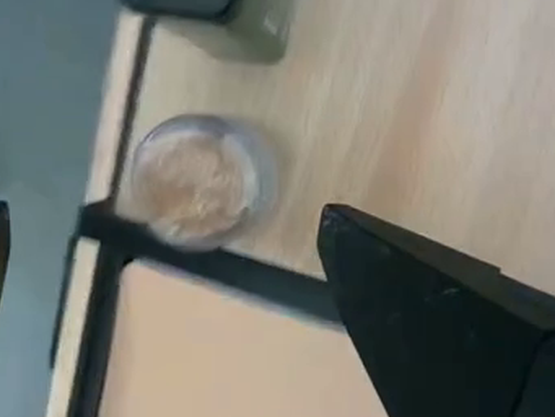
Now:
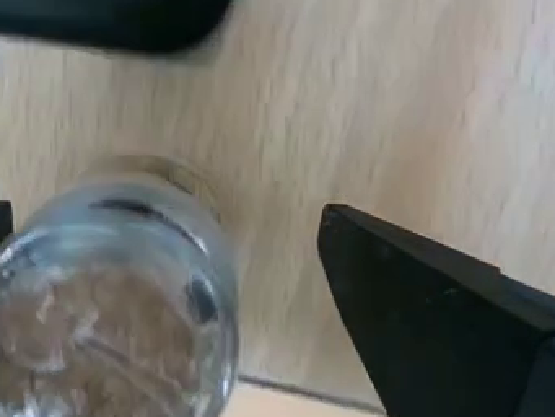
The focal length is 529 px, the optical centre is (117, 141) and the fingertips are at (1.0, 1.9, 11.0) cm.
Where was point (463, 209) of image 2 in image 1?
[440, 165]
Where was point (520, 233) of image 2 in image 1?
[481, 182]
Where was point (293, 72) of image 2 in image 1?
[329, 72]
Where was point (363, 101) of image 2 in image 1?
[372, 94]
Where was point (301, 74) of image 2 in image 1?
[334, 74]
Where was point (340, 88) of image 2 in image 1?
[358, 85]
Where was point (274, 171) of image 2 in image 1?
[312, 138]
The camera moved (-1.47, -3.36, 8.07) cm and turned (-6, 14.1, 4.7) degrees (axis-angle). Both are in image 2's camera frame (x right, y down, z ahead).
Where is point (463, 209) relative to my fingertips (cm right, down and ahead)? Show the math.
Same point in image 1: (440, 165)
Lens distortion: small
Corrected for the turn = (440, 165) rotated by (6, -14.1, -4.7) degrees = (281, 91)
Shift in x = 281 − 463 = -182 px
Pixels from centre = 281 − 117 = 164 px
Depth = (focal length × move right − pixels from centre × move ahead) ÷ shift = (529 × (-1.47) − 164 × 8.07) ÷ (-182) = (-777.63 − 1323.48) ÷ (-182) = -2101.11 ÷ (-182) = 11.5 cm
Right of the camera = (x − centre x) × depth ÷ focal length = (463 − 117) × 11.5 ÷ 529 = 7.5 cm
Down from the camera = (y − centre y) × depth ÷ focal length = (209 − 141) × 11.5 ÷ 529 = 1.5 cm
From the fingertips = (right, down, depth) − fingertips = (7.5, 1.5, 11.5) − (1.0, 1.9, 11.0) = (6.5, -0.4, 0.5) cm
Between the fingers? no
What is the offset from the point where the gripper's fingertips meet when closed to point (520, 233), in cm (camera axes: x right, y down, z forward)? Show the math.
Same point in image 1: (481, 182)
Lens distortion: small
Corrected for the turn = (481, 182) rotated by (6, -14.1, -4.7) degrees = (314, 103)
Shift in x = 314 − 520 = -206 px
Pixels from centre = 314 − 117 = 197 px
Depth = (focal length × move right − pixels from centre × move ahead) ÷ shift = (529 × (-1.47) − 197 × 8.07) ÷ (-206) = (-777.63 − 1589.79) ÷ (-206) = -2367.42 ÷ (-206) = 11.5 cm
Right of the camera = (x − centre x) × depth ÷ focal length = (520 − 117) × 11.5 ÷ 529 = 8.8 cm
Down from the camera = (y − centre y) × depth ÷ focal length = (233 − 141) × 11.5 ÷ 529 = 2.0 cm
From the fingertips = (right, down, depth) − fingertips = (8.8, 2.0, 11.5) − (1.0, 1.9, 11.0) = (7.8, 0.1, 0.5) cm
Between the fingers? no
